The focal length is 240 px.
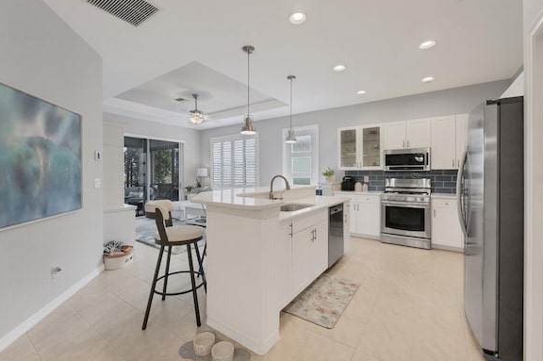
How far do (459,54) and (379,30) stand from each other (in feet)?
4.43

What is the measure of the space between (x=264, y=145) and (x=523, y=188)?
5.63m

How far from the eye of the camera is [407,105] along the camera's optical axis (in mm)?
4644

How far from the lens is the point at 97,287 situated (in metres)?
2.65

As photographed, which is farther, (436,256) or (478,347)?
(436,256)

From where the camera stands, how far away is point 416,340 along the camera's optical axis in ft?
6.09

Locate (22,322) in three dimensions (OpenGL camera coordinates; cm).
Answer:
(-200, -114, -188)

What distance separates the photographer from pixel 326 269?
9.67 ft

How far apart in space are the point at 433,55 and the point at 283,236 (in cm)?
306

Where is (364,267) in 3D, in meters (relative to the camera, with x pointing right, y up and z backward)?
(1.27, -1.19, -3.25)

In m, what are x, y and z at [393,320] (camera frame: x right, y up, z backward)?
(1.07, -1.23, -2.10)

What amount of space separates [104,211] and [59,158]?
1319mm

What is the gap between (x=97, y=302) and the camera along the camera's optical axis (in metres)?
2.36

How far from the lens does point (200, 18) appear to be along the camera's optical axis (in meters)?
2.26

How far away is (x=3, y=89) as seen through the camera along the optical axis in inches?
66.1

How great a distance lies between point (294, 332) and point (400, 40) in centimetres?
320

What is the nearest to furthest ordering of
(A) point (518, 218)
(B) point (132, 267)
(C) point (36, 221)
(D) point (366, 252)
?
(A) point (518, 218), (C) point (36, 221), (B) point (132, 267), (D) point (366, 252)

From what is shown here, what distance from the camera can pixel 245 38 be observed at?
8.55 feet

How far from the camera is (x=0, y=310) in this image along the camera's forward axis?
1714mm

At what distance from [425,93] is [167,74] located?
4694 mm

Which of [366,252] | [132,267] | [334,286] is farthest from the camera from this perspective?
[366,252]

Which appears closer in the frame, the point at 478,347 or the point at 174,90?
the point at 478,347

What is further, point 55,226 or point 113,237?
point 113,237
